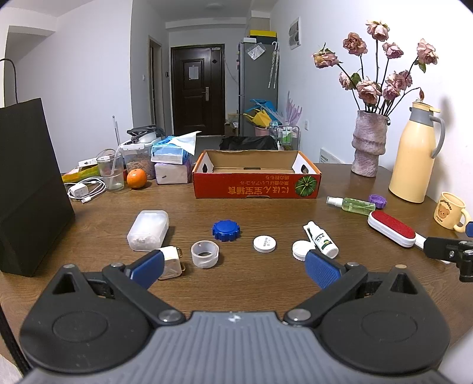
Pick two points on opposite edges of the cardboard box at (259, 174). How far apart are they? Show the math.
True size ≈ 31.9 cm
Endpoints: (192, 174), (321, 174)
Size in the image = 321 - 192 = 129 px
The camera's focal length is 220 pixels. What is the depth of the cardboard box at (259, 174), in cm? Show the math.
Distance from the camera = focal length * true size / size in the image = 220 * 31.9 / 129 = 54.4 cm
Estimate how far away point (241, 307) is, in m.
0.276
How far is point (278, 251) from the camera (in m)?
0.381
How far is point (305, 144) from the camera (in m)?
2.046
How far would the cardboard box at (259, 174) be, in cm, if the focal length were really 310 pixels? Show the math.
Distance from the camera = focal length * true size / size in the image = 310 * 31.9 / 129 = 76.7 cm
